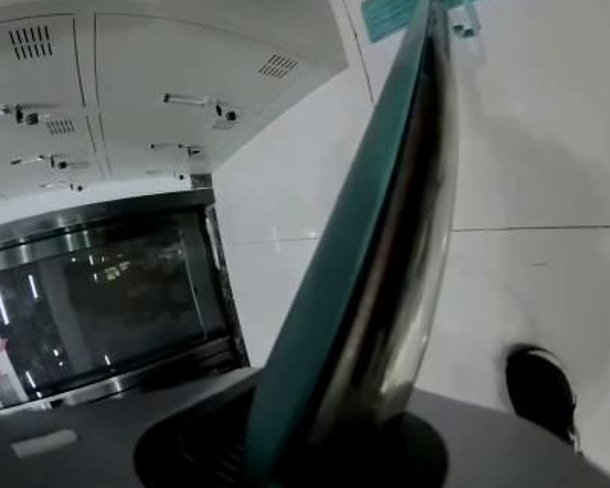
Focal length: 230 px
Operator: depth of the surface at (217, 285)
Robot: 1.208 m
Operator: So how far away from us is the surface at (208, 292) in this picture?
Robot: 1.174 m
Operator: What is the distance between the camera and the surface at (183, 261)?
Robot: 1.104 m
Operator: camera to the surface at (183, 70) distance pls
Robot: 0.330 m
